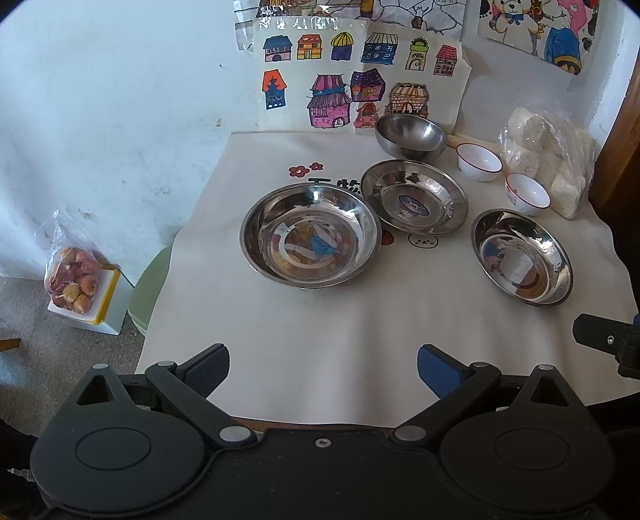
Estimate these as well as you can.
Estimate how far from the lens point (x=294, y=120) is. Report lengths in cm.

51.5

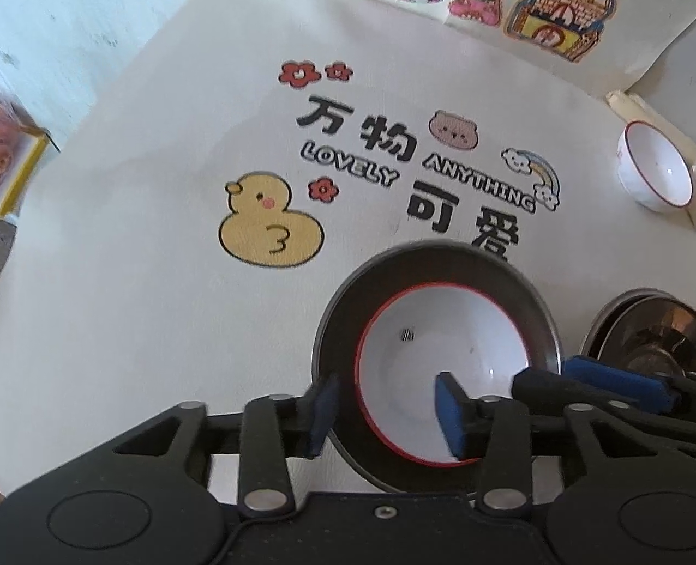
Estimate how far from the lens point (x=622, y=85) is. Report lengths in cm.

30.1

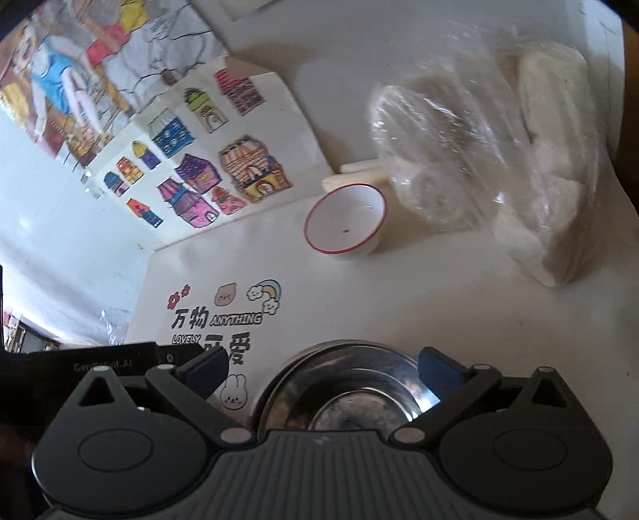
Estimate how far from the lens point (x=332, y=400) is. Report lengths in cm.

22.7

